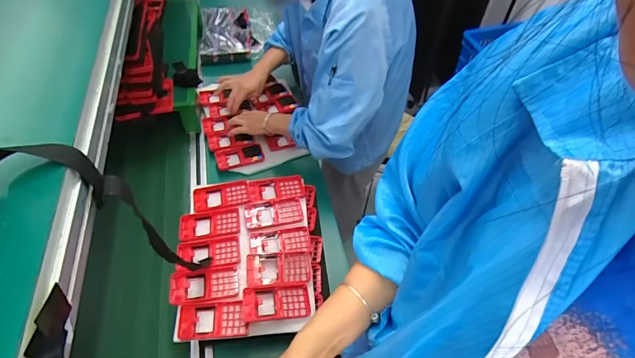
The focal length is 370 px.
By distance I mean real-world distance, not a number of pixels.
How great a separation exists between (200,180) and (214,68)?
0.48 meters

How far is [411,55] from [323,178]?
0.51 meters

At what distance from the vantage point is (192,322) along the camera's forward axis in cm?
67.2

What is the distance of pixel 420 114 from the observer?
409 millimetres

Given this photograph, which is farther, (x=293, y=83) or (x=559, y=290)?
(x=293, y=83)

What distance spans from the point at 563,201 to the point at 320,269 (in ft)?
2.04

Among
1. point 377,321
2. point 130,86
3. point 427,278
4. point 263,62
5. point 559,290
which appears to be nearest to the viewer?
point 559,290

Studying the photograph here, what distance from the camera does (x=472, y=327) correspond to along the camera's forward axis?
0.939 feet

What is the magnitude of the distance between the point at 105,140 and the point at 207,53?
3.141 feet

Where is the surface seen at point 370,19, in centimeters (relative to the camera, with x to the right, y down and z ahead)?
(11.0, -33.3, 78.3)

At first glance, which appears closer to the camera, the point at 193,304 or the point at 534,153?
the point at 534,153

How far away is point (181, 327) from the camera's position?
0.67 metres

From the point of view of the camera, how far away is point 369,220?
21.42 inches

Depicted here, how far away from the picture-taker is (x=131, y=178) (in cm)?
95.8

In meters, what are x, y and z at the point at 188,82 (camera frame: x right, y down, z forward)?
(-0.383, -0.286, 1.106)

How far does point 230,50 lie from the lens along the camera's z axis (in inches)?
54.16

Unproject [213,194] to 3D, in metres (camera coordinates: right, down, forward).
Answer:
(-0.236, 0.036, 0.849)

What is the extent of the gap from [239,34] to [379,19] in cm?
79.0

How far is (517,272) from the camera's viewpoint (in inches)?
9.90

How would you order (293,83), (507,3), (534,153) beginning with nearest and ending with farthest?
(534,153)
(293,83)
(507,3)

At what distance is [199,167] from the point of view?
1.08 meters

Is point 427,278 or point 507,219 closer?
point 507,219

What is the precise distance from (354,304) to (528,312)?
10.42 inches
